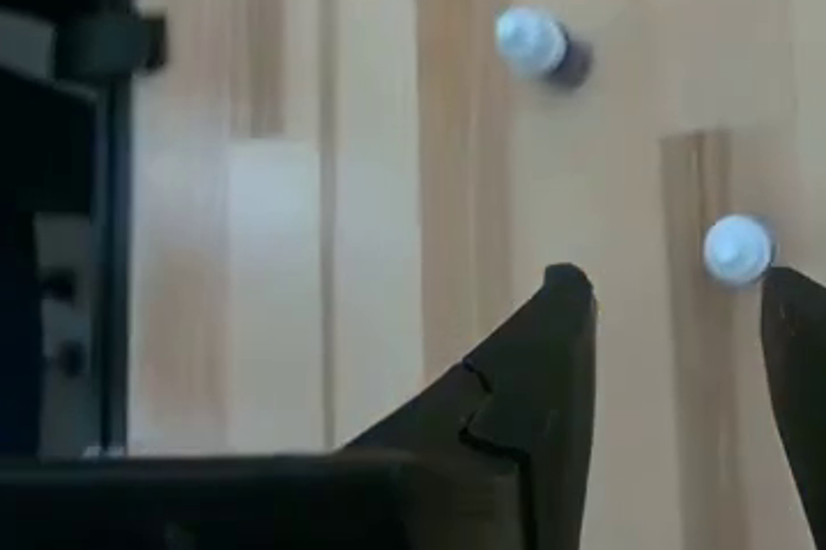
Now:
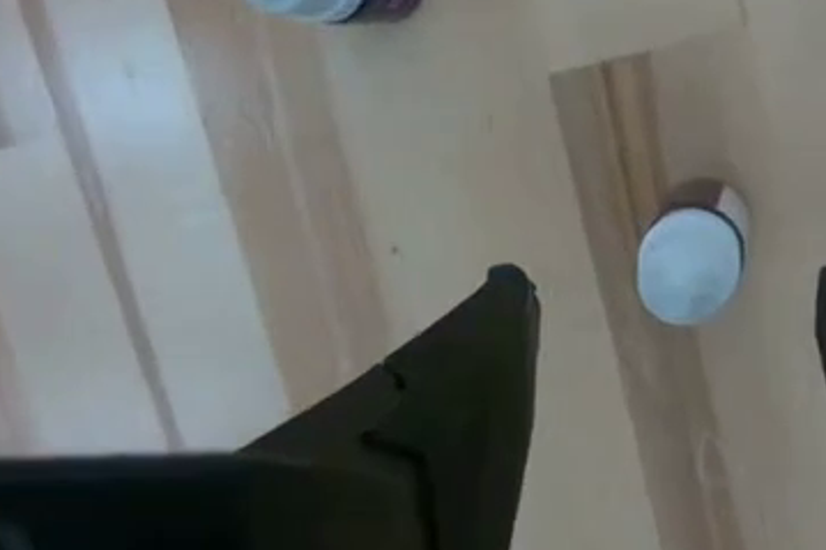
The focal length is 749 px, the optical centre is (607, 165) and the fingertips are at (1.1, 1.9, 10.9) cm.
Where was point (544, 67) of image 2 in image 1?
[657, 131]
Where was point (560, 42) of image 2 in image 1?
[672, 114]
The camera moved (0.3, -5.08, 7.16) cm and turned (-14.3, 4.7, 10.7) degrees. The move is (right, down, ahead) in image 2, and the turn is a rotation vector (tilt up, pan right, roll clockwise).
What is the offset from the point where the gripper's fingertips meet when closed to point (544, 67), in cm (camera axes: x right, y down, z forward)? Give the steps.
In image 1: (657, 131)
Lens distortion: small
Corrected for the turn = (657, 131) rotated by (14.3, -4.7, -10.7) degrees = (571, -65)
Disparity in y = -65 − 67 = -132 px
Pixels from centre = -65 − 165 = -230 px
Depth = (focal length × move down − pixels from centre × move ahead) / disparity = (749 × (-5.08) − (-230) × 7.16) / (-132) = (-3804.92 − (-1646.8)) / (-132) = -2158.12 / (-132) = 16.3 cm
Right of the camera = (x − centre x) × depth / focal length = (544 − 607) × 16.3 / 749 = -1.4 cm
Down from the camera = (y − centre y) × depth / focal length = (67 − 165) × 16.3 / 749 = -2.1 cm
Offset = (right, down, depth) − fingertips = (-1.4, -2.1, 16.3) − (1.1, 1.9, 10.9) = (-2.5, -4.0, 5.4) cm
Between the fingers? no
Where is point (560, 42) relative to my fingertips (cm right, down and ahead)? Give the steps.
In image 1: (672, 114)
Lens distortion: small
Corrected for the turn = (672, 114) rotated by (14.3, -4.7, -10.7) degrees = (583, -86)
Disparity in y = -86 − 42 = -128 px
Pixels from centre = -86 − 165 = -251 px
Depth = (focal length × move down − pixels from centre × move ahead) / disparity = (749 × (-5.08) − (-251) × 7.16) / (-128) = (-3804.92 − (-1797.16)) / (-128) = -2007.76 / (-128) = 15.7 cm
Right of the camera = (x − centre x) × depth / focal length = (560 − 607) × 15.7 / 749 = -1.0 cm
Down from the camera = (y − centre y) × depth / focal length = (42 − 165) × 15.7 / 749 = -2.6 cm
Offset = (right, down, depth) − fingertips = (-1.0, -2.6, 15.7) − (1.1, 1.9, 10.9) = (-2.1, -4.5, 4.8) cm
Between the fingers? no
